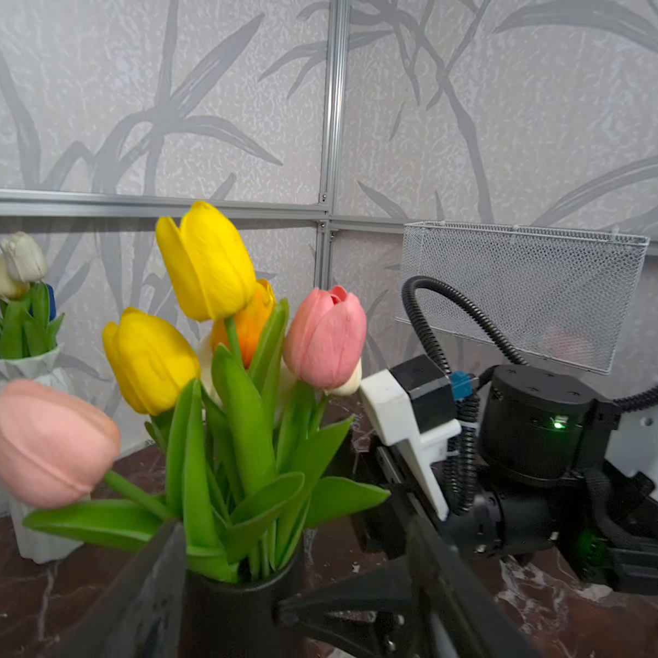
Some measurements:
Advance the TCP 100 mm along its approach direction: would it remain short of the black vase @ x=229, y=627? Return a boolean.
False
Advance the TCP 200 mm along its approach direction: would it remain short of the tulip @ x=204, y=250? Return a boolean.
False
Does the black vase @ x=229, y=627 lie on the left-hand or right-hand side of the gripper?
left
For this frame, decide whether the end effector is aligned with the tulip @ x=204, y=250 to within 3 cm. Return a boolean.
False
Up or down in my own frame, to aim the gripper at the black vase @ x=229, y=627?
Down
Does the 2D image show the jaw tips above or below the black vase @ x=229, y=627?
Above
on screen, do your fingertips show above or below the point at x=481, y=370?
Below
